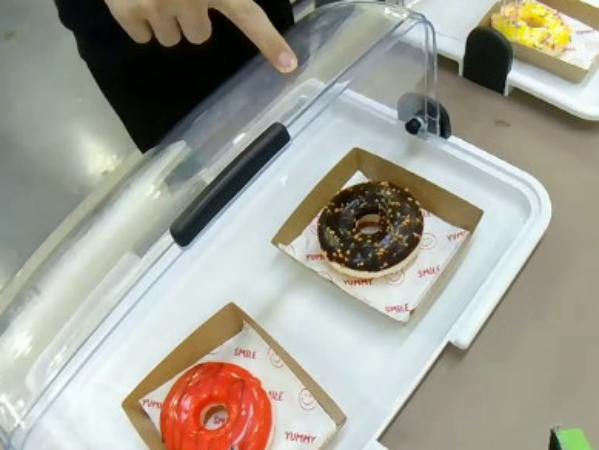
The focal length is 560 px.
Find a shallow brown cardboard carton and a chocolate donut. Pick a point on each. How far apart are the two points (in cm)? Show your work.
Shallow brown cardboard carton: at (436, 198), depth ~ 50.5 cm
Chocolate donut: at (361, 251), depth ~ 47.4 cm
Difference across the image ~ 8.5 cm
Depth difference = 50.5 - 47.4 = 3.1 cm
Total distance = sqrt(difference across the image**2 + depth difference**2) = sqrt(8.5**2 + 3.1**2) = 9.0 cm
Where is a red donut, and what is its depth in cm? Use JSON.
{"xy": [210, 386], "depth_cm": 42.2}
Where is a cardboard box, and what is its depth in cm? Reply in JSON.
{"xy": [596, 19], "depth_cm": 61.5}
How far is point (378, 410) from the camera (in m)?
0.433
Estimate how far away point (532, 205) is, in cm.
49.3
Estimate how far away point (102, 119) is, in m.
1.903
